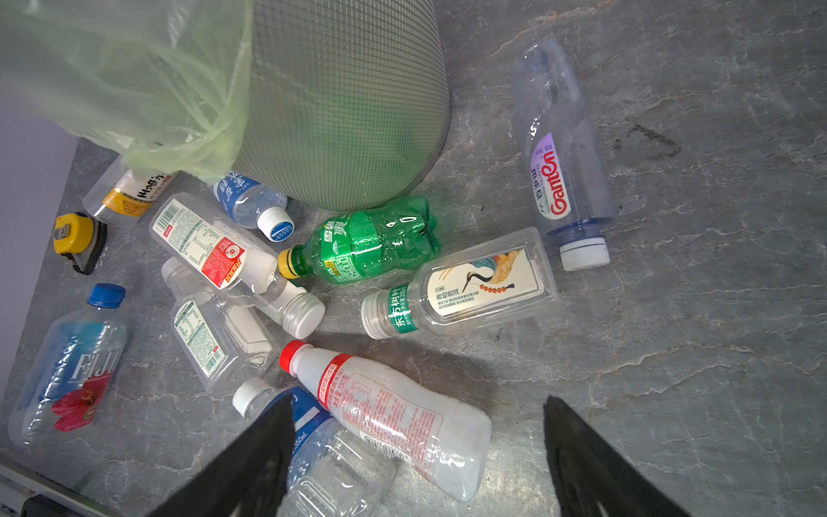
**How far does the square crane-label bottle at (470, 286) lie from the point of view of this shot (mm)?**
213 mm.

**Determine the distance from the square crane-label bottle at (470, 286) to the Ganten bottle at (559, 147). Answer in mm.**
122 mm.

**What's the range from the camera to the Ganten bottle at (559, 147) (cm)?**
22.4 cm.

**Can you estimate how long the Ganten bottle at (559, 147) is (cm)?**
18.3 cm.

